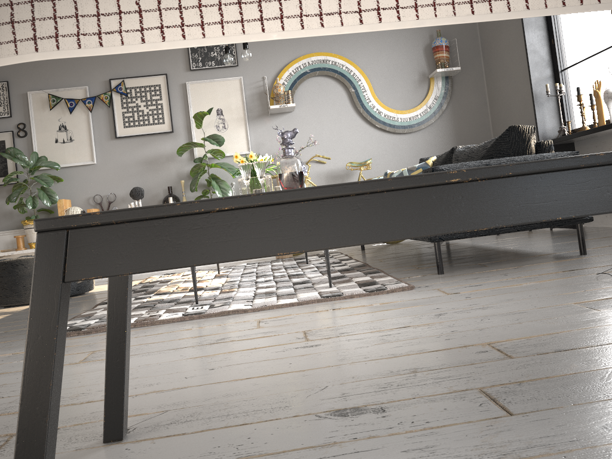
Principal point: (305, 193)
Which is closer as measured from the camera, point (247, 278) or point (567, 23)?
point (247, 278)

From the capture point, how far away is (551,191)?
2.57 feet

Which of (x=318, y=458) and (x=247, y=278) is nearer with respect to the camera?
(x=318, y=458)

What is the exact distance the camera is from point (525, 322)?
1.64m

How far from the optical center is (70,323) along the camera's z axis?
2545 millimetres

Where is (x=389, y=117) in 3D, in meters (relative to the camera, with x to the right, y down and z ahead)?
(0.88, -0.80, 5.56)

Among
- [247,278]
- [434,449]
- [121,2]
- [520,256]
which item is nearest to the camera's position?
[121,2]

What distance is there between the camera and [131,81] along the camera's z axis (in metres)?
5.38

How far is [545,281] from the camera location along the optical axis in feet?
7.55

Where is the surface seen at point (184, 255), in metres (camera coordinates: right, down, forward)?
(-0.17, 0.09, 0.73)

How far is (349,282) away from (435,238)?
1.69 feet

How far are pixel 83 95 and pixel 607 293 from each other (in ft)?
16.3

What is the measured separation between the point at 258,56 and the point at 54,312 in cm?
507

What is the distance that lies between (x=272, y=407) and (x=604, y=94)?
377cm

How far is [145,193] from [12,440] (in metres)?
4.33

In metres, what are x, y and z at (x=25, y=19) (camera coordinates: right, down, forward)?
(-0.29, -0.18, 0.54)

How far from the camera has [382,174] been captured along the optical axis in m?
5.57

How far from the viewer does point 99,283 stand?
191 inches

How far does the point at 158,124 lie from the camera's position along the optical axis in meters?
5.38

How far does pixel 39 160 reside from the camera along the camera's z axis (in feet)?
16.5

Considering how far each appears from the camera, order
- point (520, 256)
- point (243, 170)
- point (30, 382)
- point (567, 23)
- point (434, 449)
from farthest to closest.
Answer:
point (567, 23) > point (520, 256) > point (243, 170) > point (434, 449) > point (30, 382)

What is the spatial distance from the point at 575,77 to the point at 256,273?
3.36 m

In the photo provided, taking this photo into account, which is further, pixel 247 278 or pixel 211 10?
pixel 247 278
